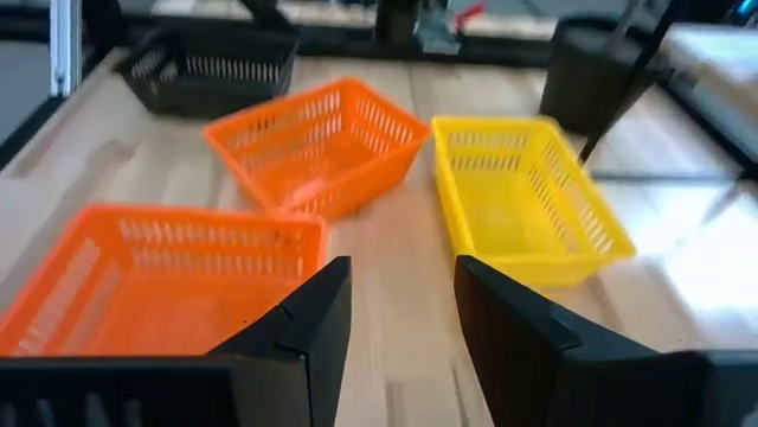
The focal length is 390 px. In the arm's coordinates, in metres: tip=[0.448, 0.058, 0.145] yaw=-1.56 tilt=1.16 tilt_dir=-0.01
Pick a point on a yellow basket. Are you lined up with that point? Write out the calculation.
Yellow basket: pixel (530, 218)
Where the gripper would land if lowered straight down: below the picture
Offset right in the picture ≈ 0.132 m
Offset up in the picture ≈ 0.174 m
Picture right, in the arm's axes = (cos(yaw), sin(yaw)) = (cos(-1.56), sin(-1.56)) = (0.011, -1.000)
Picture up, in the arm's axes = (-sin(yaw), cos(yaw)) = (1.000, 0.011)
Move = offset right * picture right + offset up * picture up = 0.132 * (0.011, -1.000) + 0.174 * (1.000, 0.011) = (0.175, -0.130) m
Target = tip + move = (0.448, 0.058) + (0.175, -0.130) = (0.623, -0.072) m
Distance to move = sqrt(0.175^2 + (-0.130)^2) = 0.218 m
Lined up (within 0.02 m)? 0.218 >= 0.02, so no
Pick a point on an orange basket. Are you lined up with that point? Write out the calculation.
Orange basket: pixel (316, 148)
Where the gripper would land if lowered straight down: below the picture
Offset right in the picture ≈ -0.061 m
Offset up in the picture ≈ 0.247 m
Picture right, in the arm's axes = (cos(yaw), sin(yaw)) = (cos(-1.56), sin(-1.56)) = (0.011, -1.000)
Picture up, in the arm's axes = (-sin(yaw), cos(yaw)) = (1.000, 0.011)
Move = offset right * picture right + offset up * picture up = -0.061 * (0.011, -1.000) + 0.247 * (1.000, 0.011) = (0.246, 0.064) m
Target = tip + move = (0.448, 0.058) + (0.246, 0.064) = (0.694, 0.122) m
Distance to move = sqrt(0.246^2 + 0.064^2) = 0.254 m
Lined up (within 0.02 m)? 0.254 >= 0.02, so no
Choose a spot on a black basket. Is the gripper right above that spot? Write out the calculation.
Black basket: pixel (241, 67)
Where the gripper would land if lowered straight down: below the picture
Offset right in the picture ≈ -0.160 m
Offset up in the picture ≈ 0.365 m
Picture right, in the arm's axes = (cos(yaw), sin(yaw)) = (cos(-1.56), sin(-1.56)) = (0.011, -1.000)
Picture up, in the arm's axes = (-sin(yaw), cos(yaw)) = (1.000, 0.011)
Move = offset right * picture right + offset up * picture up = -0.160 * (0.011, -1.000) + 0.365 * (1.000, 0.011) = (0.363, 0.164) m
Target = tip + move = (0.448, 0.058) + (0.363, 0.164) = (0.811, 0.222) m
Distance to move = sqrt(0.363^2 + 0.164^2) = 0.398 m
Lined up (within 0.02 m)? 0.398 >= 0.02, so no
